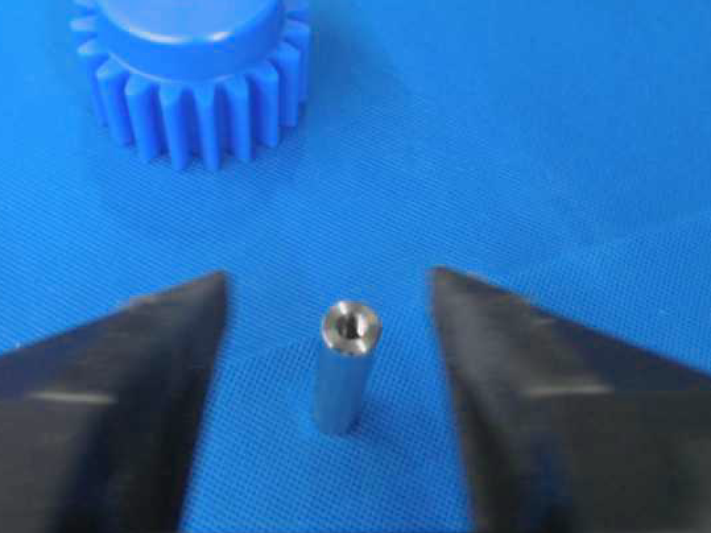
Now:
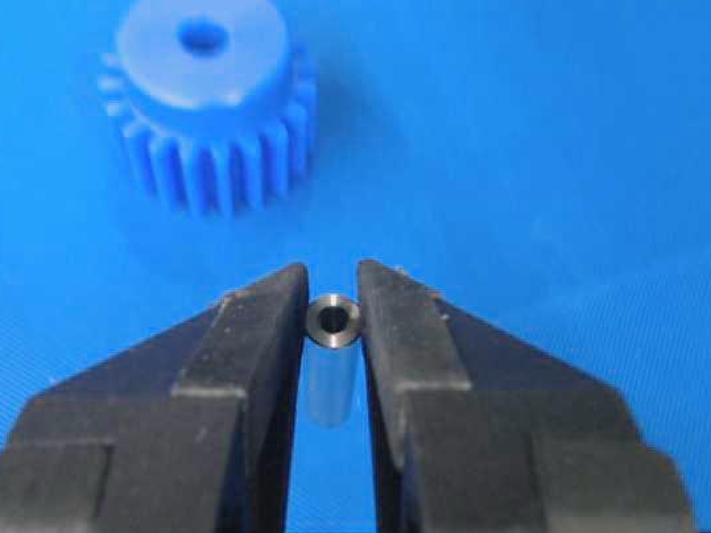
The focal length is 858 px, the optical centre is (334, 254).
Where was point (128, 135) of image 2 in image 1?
[103, 77]
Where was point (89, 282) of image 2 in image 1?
[61, 239]
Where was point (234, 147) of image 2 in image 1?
[219, 89]
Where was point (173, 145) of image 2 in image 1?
[152, 87]
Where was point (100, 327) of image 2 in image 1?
[74, 287]
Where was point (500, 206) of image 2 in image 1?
[507, 161]
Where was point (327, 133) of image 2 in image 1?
[321, 82]
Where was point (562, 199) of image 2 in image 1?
[573, 155]
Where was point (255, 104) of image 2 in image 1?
[242, 44]
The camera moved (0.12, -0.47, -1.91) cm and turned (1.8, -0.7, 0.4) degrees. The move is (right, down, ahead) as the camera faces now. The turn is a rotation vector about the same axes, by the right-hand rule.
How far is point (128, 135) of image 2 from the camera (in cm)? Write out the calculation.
Same point in image 1: (103, 77)
Lens distortion: small
With the camera's turn undone = (103, 77) rotated by (-1.8, 0.7, -0.4) degrees = (114, 107)
Disparity in y = 107 - 135 = -28 px
Pixels from centre = 107 - 254 = -147 px
Depth = (focal length * move down - pixels from centre * move ahead) / disparity = (858 * (-0.47) - (-147) * (-1.91)) / (-28) = (-403.26 - 280.77) / (-28) = -684.03 / (-28) = 24.4 cm
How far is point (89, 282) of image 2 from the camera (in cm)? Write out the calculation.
Same point in image 1: (61, 239)
Lens distortion: small
With the camera's turn undone = (61, 239) rotated by (-1.8, 0.7, -0.4) degrees = (73, 268)
Disparity in x = 73 - 89 = -16 px
Pixels from centre = 73 - 334 = -261 px
Depth = (focal length * move right - pixels from centre * move ahead) / disparity = (858 * 0.12 - (-261) * (-1.91)) / (-16) = (102.96 - 498.51) / (-16) = -395.55 / (-16) = 24.7 cm
